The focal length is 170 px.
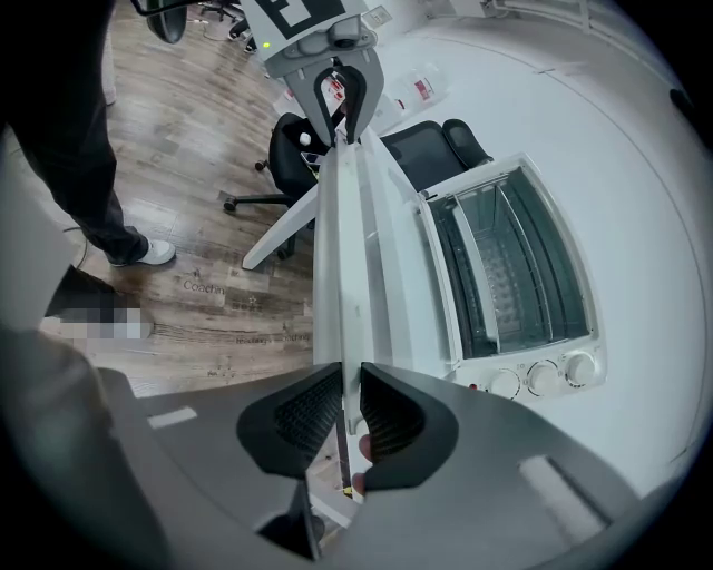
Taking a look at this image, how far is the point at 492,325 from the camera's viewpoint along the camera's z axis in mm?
228

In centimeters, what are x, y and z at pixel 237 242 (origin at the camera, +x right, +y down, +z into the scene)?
(-60.2, -19.6, 74.9)

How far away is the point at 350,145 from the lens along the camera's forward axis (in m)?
0.184

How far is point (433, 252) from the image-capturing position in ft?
0.992

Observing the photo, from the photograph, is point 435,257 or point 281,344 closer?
point 435,257

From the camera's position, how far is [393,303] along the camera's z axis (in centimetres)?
17.5

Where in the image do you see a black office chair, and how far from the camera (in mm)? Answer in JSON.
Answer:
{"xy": [295, 151], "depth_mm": 567}

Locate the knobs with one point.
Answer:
(546, 376)

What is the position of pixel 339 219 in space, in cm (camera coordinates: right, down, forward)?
(-1.4, -5.4, 14.5)

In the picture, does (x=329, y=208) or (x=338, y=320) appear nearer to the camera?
(x=338, y=320)

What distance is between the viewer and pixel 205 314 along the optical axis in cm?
57.2

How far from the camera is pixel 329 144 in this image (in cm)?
17.5

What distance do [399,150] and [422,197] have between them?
684 millimetres

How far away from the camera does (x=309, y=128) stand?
0.623m

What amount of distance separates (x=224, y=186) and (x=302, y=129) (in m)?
0.525

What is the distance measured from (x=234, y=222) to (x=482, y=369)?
109.0 centimetres

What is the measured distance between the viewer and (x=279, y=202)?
831 mm

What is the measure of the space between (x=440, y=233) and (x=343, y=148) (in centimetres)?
25.4

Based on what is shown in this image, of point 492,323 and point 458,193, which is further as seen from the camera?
point 458,193
